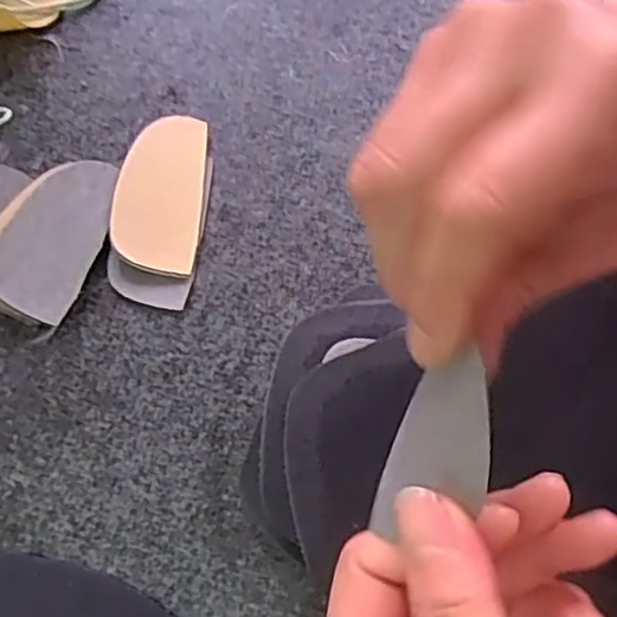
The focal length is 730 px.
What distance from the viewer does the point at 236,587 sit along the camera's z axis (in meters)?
0.267

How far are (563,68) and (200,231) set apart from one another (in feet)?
0.599

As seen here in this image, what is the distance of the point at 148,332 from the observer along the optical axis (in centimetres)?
29.9

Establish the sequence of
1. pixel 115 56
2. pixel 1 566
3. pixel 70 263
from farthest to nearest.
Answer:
1. pixel 115 56
2. pixel 70 263
3. pixel 1 566

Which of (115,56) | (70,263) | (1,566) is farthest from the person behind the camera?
(115,56)

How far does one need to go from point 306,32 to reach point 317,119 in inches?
1.76

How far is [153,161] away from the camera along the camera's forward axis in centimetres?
31.7

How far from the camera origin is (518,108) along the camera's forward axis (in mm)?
160

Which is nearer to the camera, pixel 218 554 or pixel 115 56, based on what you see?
pixel 218 554

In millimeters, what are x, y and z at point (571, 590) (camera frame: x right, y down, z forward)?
(74, 80, 197)

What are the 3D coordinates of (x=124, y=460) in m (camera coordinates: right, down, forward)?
(-0.071, 0.059, 0.282)

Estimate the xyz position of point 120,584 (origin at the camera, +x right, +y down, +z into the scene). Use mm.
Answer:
(-70, 102, 266)

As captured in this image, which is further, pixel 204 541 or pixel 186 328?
pixel 186 328

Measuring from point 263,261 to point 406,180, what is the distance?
0.484 ft

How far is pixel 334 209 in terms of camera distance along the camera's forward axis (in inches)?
12.51

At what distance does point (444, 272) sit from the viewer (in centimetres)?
16.5

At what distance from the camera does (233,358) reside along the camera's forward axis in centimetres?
29.6

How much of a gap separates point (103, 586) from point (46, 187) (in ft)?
0.522

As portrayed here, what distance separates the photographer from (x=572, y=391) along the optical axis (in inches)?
11.31

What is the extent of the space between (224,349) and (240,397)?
0.021m

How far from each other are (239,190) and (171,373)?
8.5 centimetres

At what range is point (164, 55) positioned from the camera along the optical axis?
13.39 inches

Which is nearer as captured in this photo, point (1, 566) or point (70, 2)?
point (1, 566)
